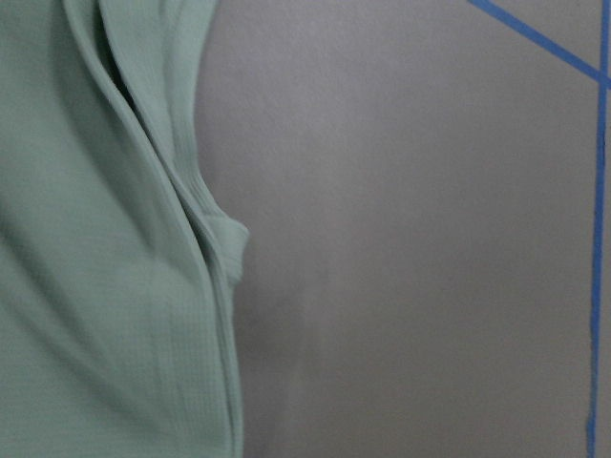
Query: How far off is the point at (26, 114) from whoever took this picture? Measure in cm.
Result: It's roughly 18.2 cm from the lens.
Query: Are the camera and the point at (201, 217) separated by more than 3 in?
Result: yes
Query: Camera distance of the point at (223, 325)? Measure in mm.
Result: Around 197 mm.
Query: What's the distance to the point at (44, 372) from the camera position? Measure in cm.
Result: It's 17.5 cm away.
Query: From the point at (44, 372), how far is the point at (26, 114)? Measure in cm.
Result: About 10.6 cm apart.
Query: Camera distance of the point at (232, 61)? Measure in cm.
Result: Its depth is about 23.1 cm.
